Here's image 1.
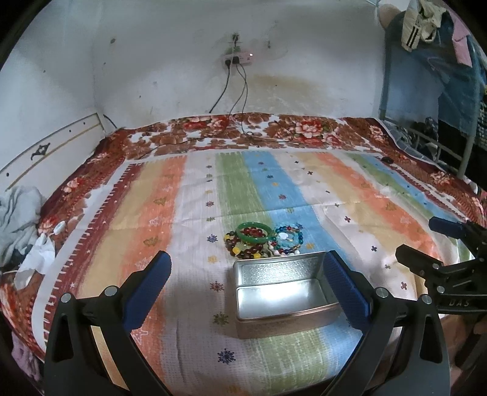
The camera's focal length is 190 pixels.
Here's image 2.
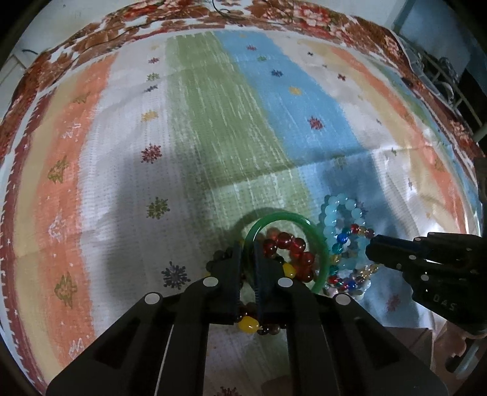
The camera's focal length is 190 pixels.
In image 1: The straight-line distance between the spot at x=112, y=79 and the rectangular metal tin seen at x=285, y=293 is 1451mm.
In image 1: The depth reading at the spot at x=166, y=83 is 925mm.
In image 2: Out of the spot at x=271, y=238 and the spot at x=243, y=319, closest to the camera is the spot at x=243, y=319.
